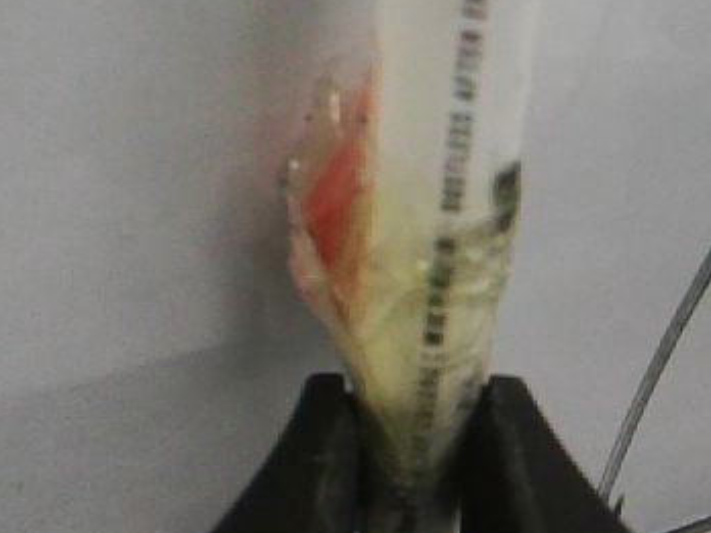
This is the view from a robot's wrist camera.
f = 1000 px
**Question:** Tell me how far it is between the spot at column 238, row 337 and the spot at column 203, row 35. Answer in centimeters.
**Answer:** 5 centimeters

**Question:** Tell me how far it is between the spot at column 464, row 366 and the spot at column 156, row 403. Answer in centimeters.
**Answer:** 5 centimeters

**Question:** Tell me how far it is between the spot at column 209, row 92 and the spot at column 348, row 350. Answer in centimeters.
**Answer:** 3 centimeters

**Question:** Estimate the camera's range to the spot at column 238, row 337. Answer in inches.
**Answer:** 5 inches

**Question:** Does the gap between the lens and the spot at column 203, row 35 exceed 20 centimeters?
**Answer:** No

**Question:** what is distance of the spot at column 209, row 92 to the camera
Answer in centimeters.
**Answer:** 11 centimeters

